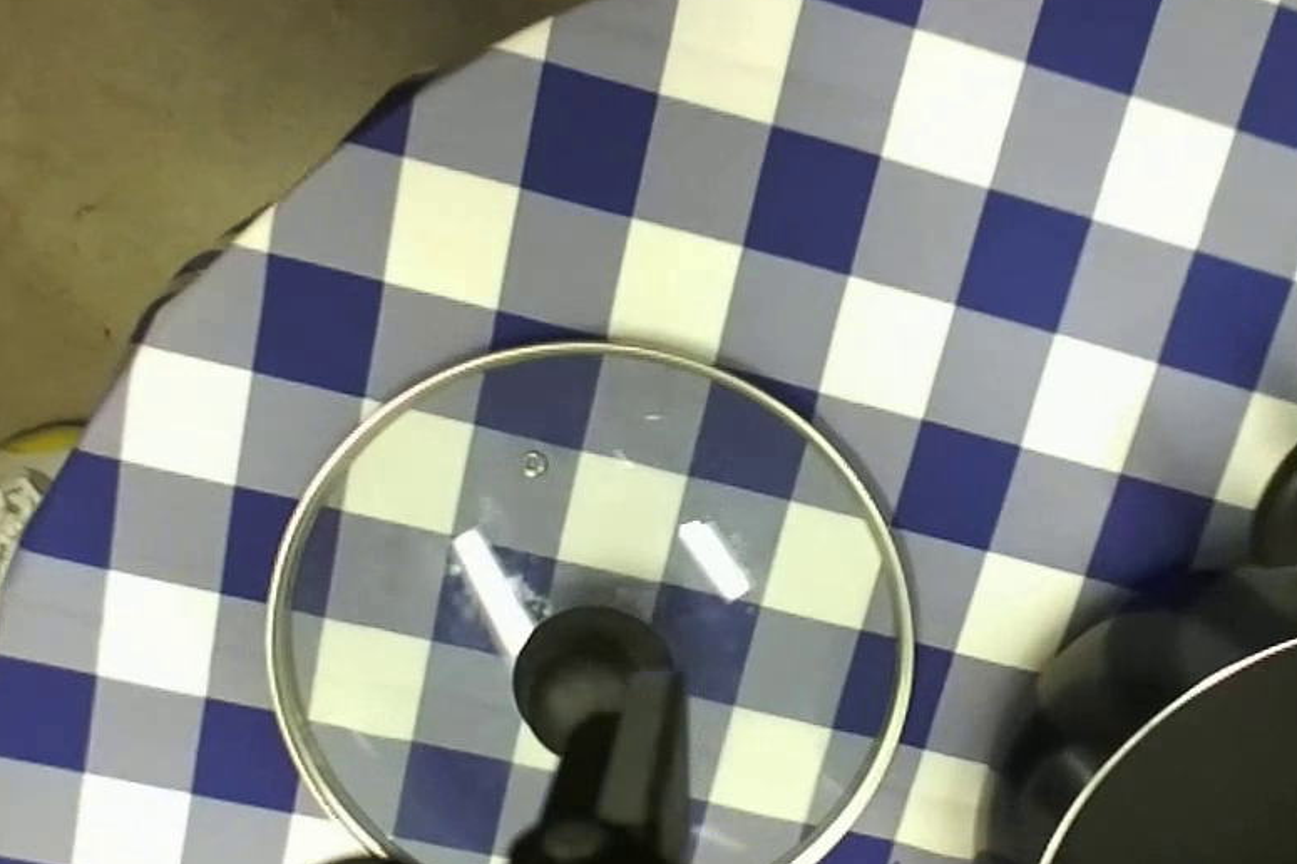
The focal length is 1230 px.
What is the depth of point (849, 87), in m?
0.42
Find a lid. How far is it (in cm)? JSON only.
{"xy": [581, 474], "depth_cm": 45.8}
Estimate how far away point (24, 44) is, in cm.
107.9
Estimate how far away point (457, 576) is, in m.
0.47
